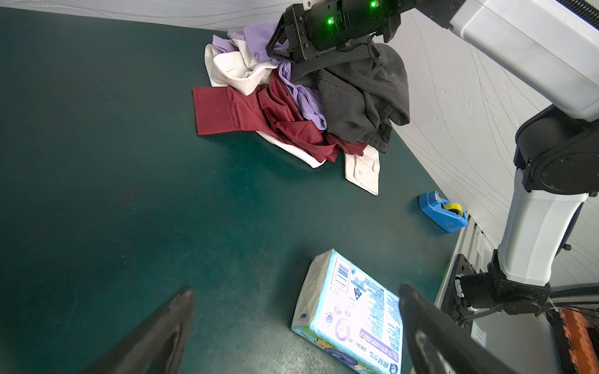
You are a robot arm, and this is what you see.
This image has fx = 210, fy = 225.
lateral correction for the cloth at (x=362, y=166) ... Right.
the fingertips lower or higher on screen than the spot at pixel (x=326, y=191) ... Lower.
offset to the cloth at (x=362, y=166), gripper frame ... Right by 0.164 m, then down by 0.106 m, then forward by 0.400 m.
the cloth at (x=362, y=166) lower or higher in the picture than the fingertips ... Higher.
